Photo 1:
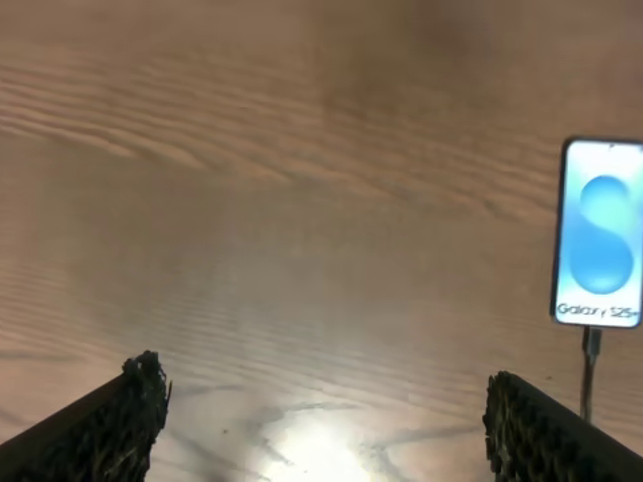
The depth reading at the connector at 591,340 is 0.37 m.
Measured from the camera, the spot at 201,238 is 0.37 m away.
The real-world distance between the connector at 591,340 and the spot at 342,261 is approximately 0.23 m.
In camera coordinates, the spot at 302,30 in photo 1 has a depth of 0.37 m.
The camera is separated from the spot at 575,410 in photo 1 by 0.37 m.
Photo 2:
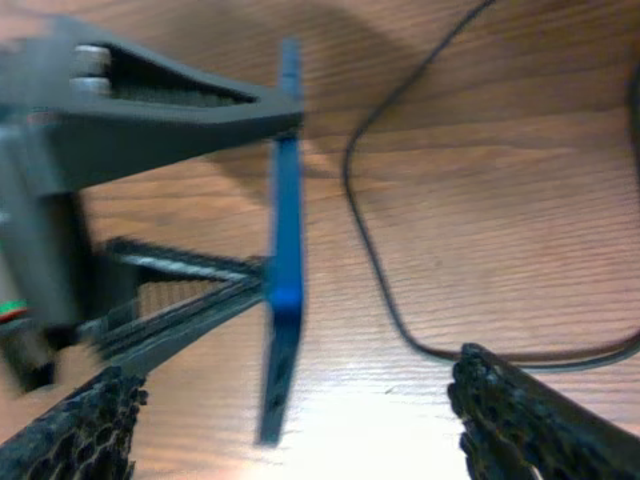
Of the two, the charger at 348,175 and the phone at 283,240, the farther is the charger.
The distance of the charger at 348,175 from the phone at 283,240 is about 0.20 m.
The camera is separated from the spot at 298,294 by 0.09 m.
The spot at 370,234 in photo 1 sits 0.37 m from the camera.
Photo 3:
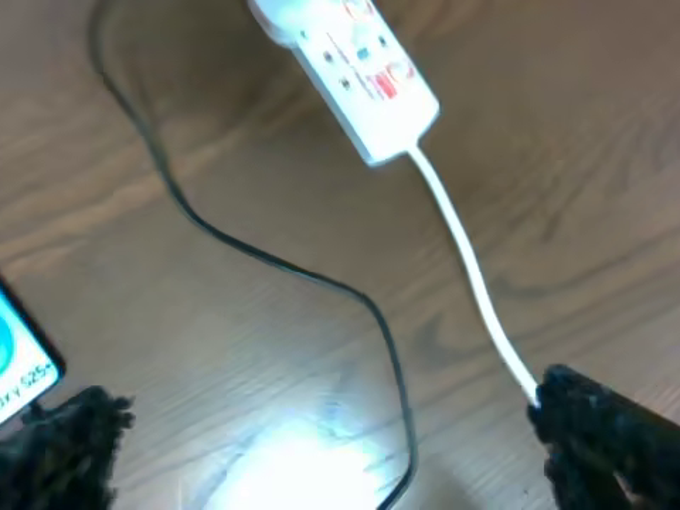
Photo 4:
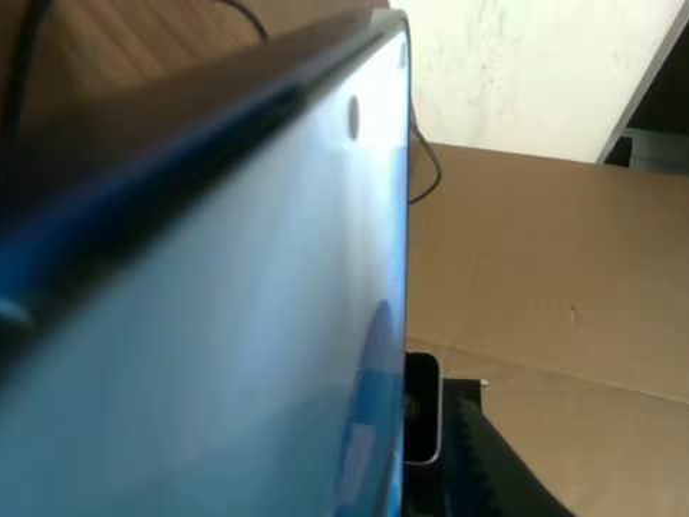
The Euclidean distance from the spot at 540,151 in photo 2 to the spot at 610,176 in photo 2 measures 0.04 m.
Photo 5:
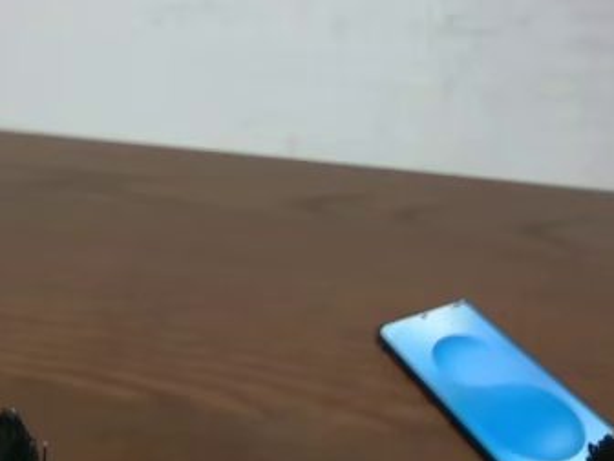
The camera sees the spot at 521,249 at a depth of 0.49 m.
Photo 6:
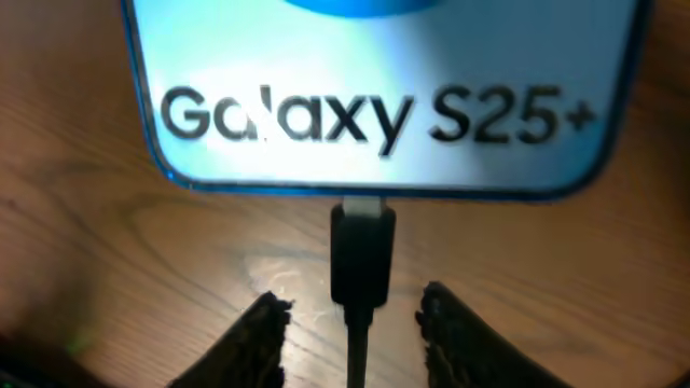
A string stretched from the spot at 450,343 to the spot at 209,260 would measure 0.26 m.
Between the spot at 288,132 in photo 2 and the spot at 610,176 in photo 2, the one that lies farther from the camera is the spot at 610,176 in photo 2.
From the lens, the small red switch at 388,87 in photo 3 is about 0.32 m away.
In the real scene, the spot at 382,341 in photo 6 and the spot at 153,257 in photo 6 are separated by 0.21 m, point to point.
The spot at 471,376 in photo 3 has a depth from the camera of 0.35 m.
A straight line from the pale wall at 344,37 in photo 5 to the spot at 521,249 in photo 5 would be 0.25 m long.
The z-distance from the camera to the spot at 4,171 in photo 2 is 0.08 m.
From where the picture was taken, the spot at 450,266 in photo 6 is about 0.28 m away.
